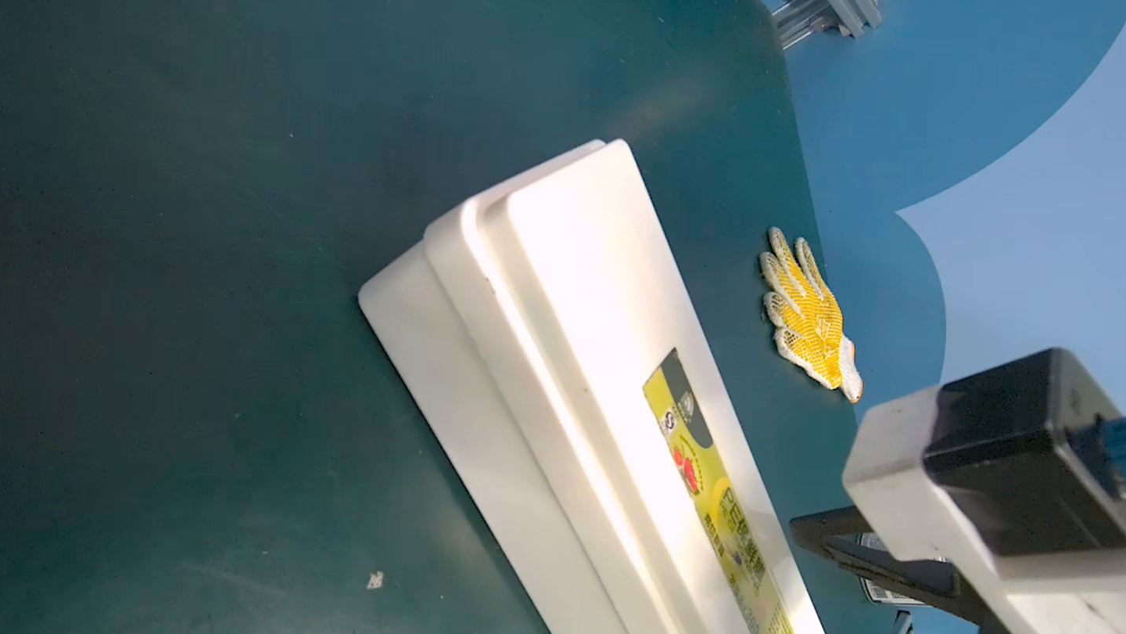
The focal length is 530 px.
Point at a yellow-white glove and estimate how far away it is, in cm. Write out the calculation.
Pixel: (805, 314)
Edge pixels: (770, 229), (831, 388)
Size in the image = sqrt((831 - 770)^2 + (388 - 229)^2) = 170 px
Real size ≈ 16.6 cm
Distance from the camera = focal length * real size / size in the image = 530 * 16.6 / 170 = 51.8 cm
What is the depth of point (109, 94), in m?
0.16
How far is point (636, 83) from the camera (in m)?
0.38
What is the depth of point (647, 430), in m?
0.18
